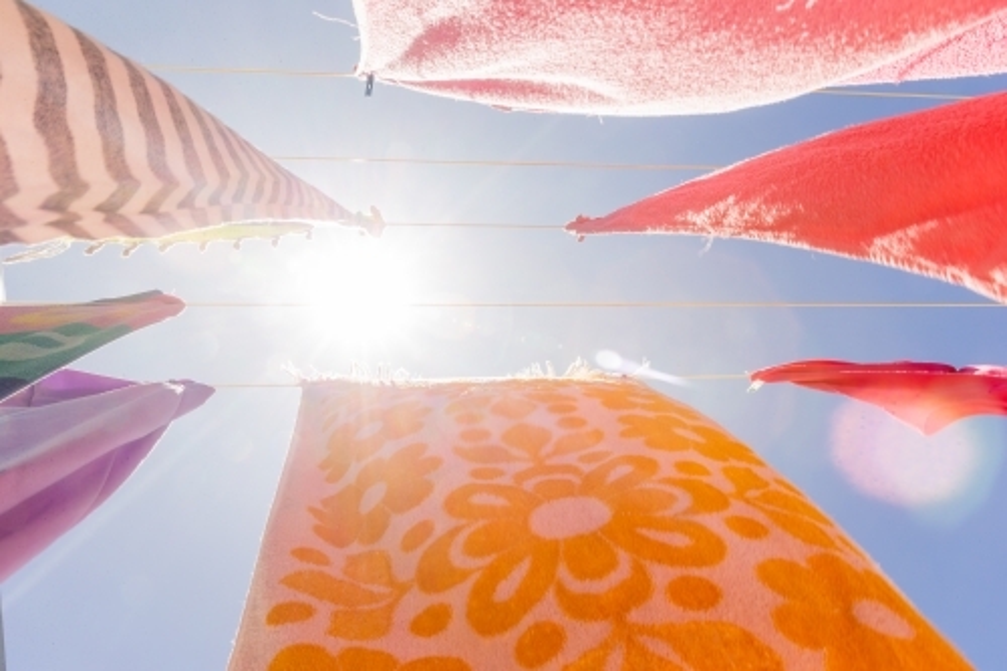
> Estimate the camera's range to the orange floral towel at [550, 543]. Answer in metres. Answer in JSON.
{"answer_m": 1.019}
